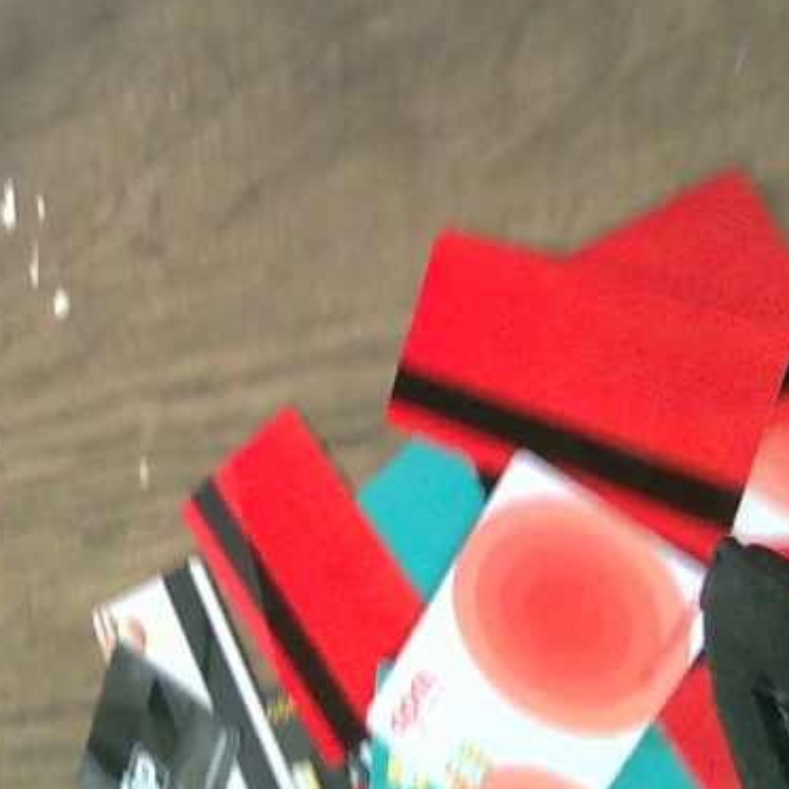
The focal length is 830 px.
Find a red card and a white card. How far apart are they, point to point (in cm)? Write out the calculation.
Red card: at (312, 577), depth ≈ 23.3 cm
White card: at (556, 637), depth ≈ 19.4 cm
Offset in the image plane ≈ 5.7 cm
Depth offset = 23.3 − 19.4 = 3.9 cm
Straight-line distance = √(offset in the image plane² + depth offset²) = √(5.7² + 3.9²) = 6.9 cm
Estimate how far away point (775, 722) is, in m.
0.08
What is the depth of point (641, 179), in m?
0.19
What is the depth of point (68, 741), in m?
0.28
